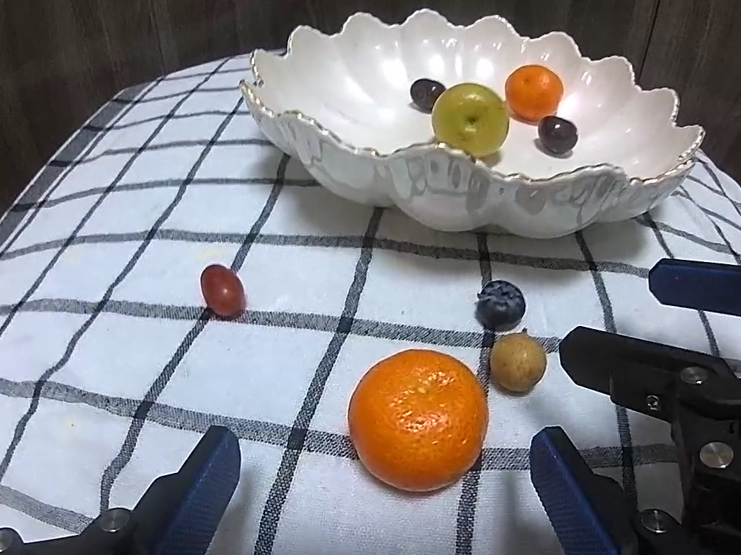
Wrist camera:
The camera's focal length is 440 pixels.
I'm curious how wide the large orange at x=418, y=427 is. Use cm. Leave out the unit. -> 4.3
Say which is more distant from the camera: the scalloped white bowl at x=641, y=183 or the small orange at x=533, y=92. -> small orange
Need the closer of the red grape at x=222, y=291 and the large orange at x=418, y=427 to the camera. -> large orange
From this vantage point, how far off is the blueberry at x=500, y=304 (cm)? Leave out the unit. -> 18.0
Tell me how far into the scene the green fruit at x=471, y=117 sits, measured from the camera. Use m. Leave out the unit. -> 0.235
